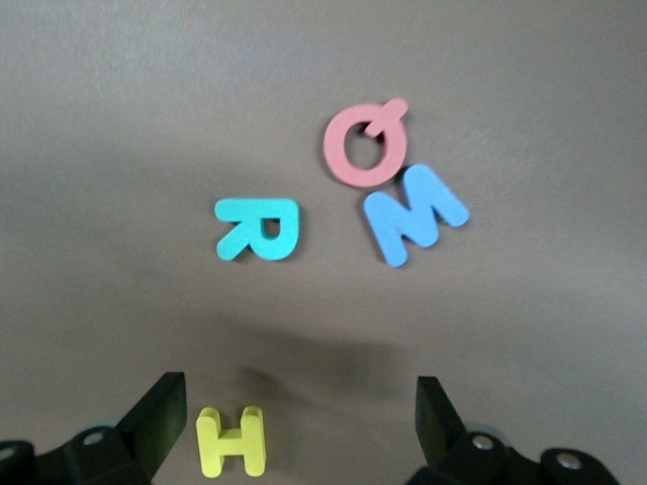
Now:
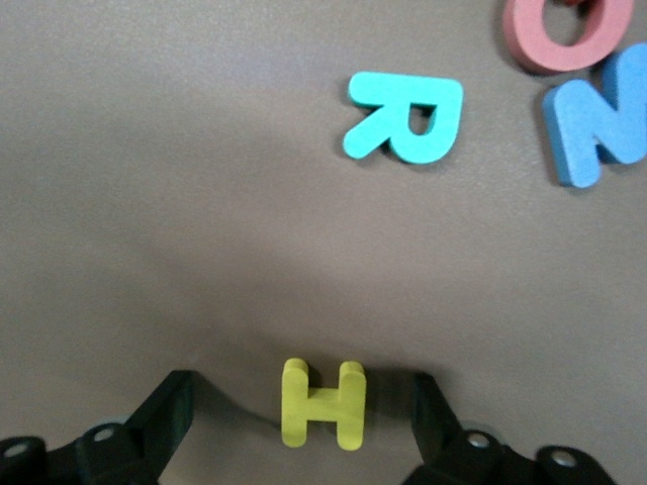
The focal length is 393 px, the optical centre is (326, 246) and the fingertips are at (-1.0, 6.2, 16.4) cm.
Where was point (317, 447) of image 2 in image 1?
[231, 476]
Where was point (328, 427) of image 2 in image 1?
[237, 460]
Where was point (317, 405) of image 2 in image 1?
[227, 443]
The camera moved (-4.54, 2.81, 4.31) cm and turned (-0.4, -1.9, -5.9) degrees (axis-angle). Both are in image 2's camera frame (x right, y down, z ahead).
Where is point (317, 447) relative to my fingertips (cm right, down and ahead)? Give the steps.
Match in image 1: (231, 476)
Lens distortion: small
Corrected for the turn = (231, 476) rotated by (0.4, 1.9, 5.9) degrees = (222, 460)
Shift in x = 222 − 317 = -95 px
Pixels from centre = 222 − 326 = -104 px
Depth = (focal length × move right − pixels from centre × move ahead) / shift = (393 × (-4.54) − (-104) × 4.31) / (-95) = (-1784.22 − (-448.24)) / (-95) = -1335.98 / (-95) = 14.1 cm
Right of the camera = (x − centre x) × depth / focal length = (317 − 326) × 14.1 / 393 = -0.3 cm
Down from the camera = (y − centre y) × depth / focal length = (447 − 246) × 14.1 / 393 = 7.2 cm
Offset = (right, down, depth) − fingertips = (-0.3, 7.2, 14.1) − (-1.0, 6.2, 16.4) = (0.7, 1.0, -2.3) cm
Is that point where the fingertips would close? yes
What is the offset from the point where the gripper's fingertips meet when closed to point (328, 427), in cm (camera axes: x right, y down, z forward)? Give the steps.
Match in image 1: (237, 460)
Lens distortion: small
Corrected for the turn = (237, 460) rotated by (0.4, 1.9, 5.9) degrees = (230, 445)
Shift in x = 230 − 328 = -98 px
Pixels from centre = 230 − 326 = -96 px
Depth = (focal length × move right − pixels from centre × move ahead) / shift = (393 × (-4.54) − (-96) × 4.31) / (-98) = (-1784.22 − (-413.76)) / (-98) = -1370.46 / (-98) = 14.0 cm
Right of the camera = (x − centre x) × depth / focal length = (328 − 326) × 14.0 / 393 = 0.1 cm
Down from the camera = (y − centre y) × depth / focal length = (427 − 246) × 14.0 / 393 = 6.4 cm
Offset = (right, down, depth) − fingertips = (0.1, 6.4, 14.0) − (-1.0, 6.2, 16.4) = (1.1, 0.2, -2.4) cm
Is that point where the fingertips would close? yes
